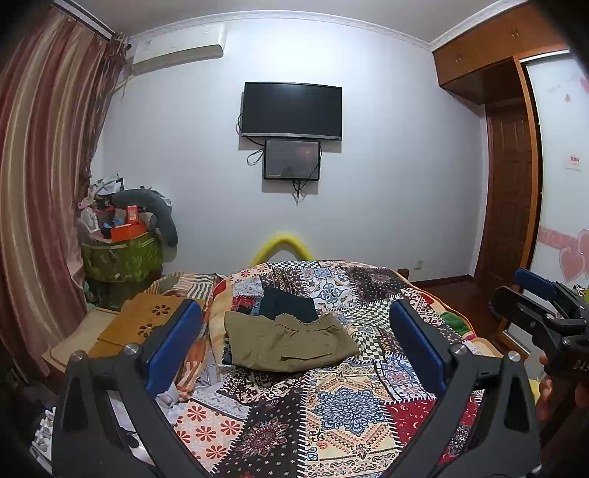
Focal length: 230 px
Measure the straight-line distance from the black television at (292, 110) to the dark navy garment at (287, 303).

Around 133 cm.

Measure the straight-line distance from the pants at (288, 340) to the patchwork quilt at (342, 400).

Around 23 cm.

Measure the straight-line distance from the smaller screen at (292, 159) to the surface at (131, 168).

Around 134 cm.

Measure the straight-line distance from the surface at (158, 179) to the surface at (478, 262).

Around 326 cm.

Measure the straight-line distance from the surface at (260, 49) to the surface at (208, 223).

Around 148 cm.

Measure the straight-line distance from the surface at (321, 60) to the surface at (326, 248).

Around 156 cm.

